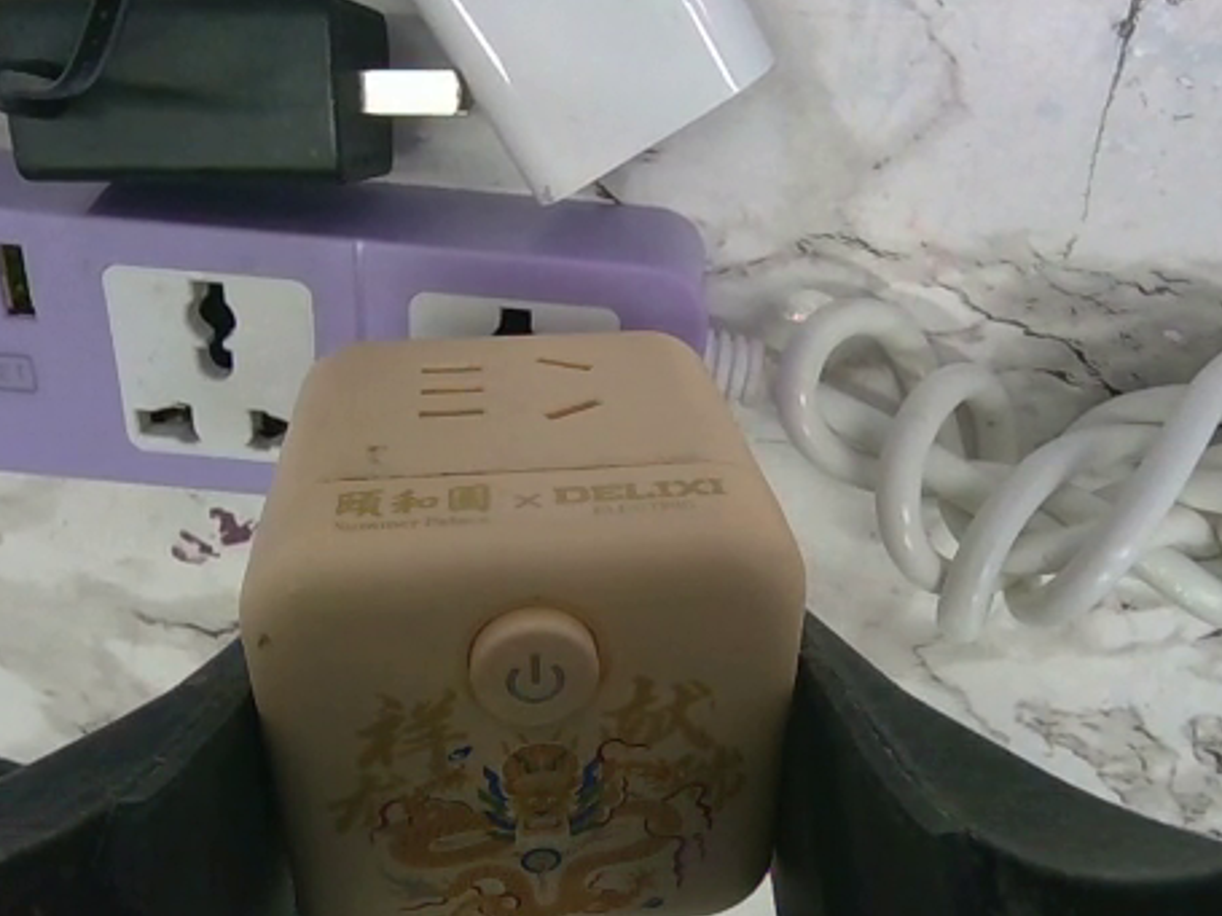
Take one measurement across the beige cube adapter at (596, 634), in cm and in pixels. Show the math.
Physical size: about 5.5 cm
Endpoints: (249, 651), (801, 624)
Apparent size = sqrt((801 - 249)^2 + (651 - 624)^2) = 553 px
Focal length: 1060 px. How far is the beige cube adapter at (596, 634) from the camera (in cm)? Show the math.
Depth = focal length * physical size / apparent size = 1060 * 5.5 / 553 = 10.5 cm
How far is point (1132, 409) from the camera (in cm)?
19.6
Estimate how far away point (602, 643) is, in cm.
10.5
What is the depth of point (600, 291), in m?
0.166
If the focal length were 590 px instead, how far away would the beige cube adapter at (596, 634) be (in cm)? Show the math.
Depth = focal length * physical size / apparent size = 590 * 5.5 / 553 = 5.9 cm
